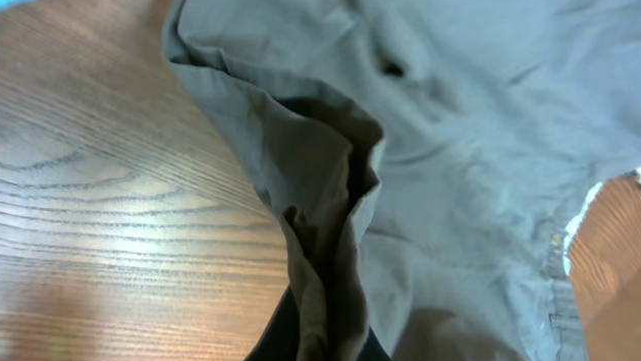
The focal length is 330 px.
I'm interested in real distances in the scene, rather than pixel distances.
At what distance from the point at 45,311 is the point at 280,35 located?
24.5cm

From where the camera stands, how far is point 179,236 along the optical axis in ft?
0.792

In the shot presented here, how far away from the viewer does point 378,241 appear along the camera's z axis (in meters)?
0.279

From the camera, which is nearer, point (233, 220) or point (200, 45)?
point (200, 45)

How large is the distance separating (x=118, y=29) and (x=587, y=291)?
0.908m

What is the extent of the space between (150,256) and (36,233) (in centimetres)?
6.7

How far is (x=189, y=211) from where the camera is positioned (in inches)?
9.29

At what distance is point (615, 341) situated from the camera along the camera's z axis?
2.625ft

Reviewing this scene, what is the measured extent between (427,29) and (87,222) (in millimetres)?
269

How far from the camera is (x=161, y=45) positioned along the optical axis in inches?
7.27

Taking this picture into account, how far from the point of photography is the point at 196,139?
0.707 feet

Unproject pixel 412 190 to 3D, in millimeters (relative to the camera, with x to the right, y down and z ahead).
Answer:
(84, 9, 302)

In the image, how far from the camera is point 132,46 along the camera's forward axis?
0.179m

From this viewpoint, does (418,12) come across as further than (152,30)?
Yes

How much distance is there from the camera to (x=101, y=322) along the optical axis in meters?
0.246

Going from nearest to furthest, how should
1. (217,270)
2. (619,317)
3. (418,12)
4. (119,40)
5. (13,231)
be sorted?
(119,40) → (13,231) → (418,12) → (217,270) → (619,317)

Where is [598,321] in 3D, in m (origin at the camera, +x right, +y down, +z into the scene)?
(0.704, 0.357, 0.823)

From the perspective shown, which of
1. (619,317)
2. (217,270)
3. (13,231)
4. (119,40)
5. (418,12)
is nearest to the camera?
(119,40)

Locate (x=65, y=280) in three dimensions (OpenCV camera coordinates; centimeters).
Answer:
(-17.2, 6.8, 22.1)

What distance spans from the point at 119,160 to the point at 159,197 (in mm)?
34

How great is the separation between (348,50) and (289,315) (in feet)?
0.659

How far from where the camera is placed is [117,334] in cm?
25.7

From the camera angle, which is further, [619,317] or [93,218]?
[619,317]
